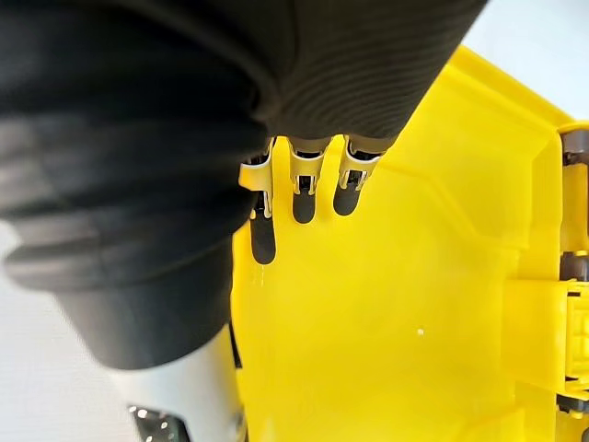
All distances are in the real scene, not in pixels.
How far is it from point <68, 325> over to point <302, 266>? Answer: About 13.5 centimetres, straight-line.
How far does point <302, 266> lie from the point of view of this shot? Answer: 18.7 centimetres.
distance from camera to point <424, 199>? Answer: About 22.9 centimetres.
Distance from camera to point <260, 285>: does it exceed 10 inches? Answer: no
